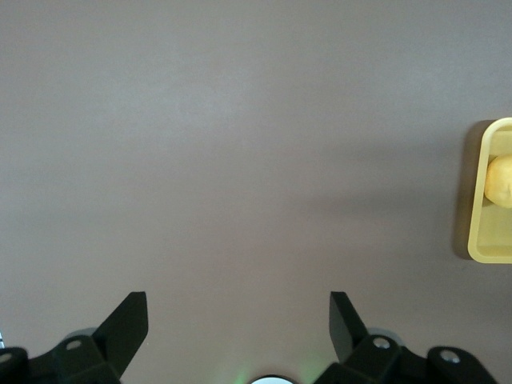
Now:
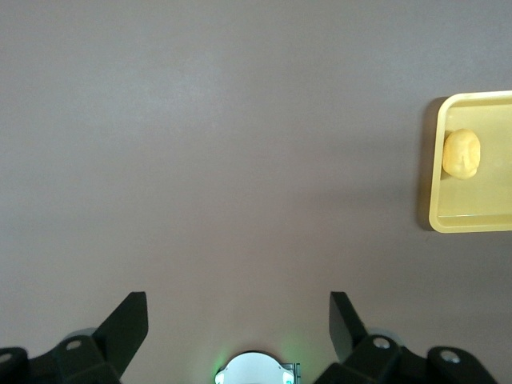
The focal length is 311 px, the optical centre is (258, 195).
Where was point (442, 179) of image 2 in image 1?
[484, 206]
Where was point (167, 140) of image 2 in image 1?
[196, 155]
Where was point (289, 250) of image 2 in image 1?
[316, 272]
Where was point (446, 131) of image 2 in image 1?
[490, 156]
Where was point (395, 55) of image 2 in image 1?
[437, 75]
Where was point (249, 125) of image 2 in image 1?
[280, 142]
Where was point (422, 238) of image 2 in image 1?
[459, 266]
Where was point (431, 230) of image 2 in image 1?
[469, 258]
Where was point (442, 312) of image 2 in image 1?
[477, 347]
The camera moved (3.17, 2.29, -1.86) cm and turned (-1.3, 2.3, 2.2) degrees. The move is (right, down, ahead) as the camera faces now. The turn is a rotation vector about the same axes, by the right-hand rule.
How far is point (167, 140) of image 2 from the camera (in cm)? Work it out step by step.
In image 1: (196, 155)
Lens distortion: small
Without the rotation = (196, 155) rotated by (1.3, -2.3, -2.2) degrees = (181, 150)
Shift in x = 181 - 167 = 14 px
Pixels from centre = 181 - 258 = -77 px
Depth = (focal length * move right - pixels from centre * move ahead) / shift = (311 * 3.17 - (-77) * (-1.86)) / 14 = (985.87 - 143.22) / 14 = 842.65 / 14 = 60.2 cm
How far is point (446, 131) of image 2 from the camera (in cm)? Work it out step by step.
In image 1: (490, 156)
Lens distortion: small
Without the rotation = (490, 156) rotated by (1.3, -2.3, -2.2) degrees = (470, 142)
Shift in x = 470 - 446 = 24 px
Pixels from centre = 470 - 258 = 212 px
Depth = (focal length * move right - pixels from centre * move ahead) / shift = (311 * 3.17 - 212 * (-1.86)) / 24 = (985.87 - (-394.32)) / 24 = 1380.19 / 24 = 57.5 cm
